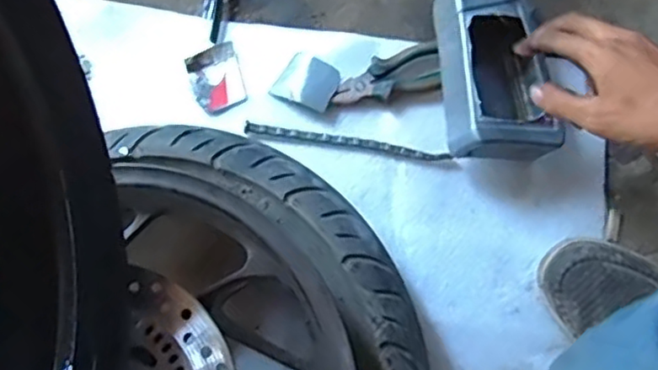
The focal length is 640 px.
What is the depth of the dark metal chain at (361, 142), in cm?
66.4
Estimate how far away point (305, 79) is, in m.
0.672
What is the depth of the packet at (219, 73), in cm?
69.1
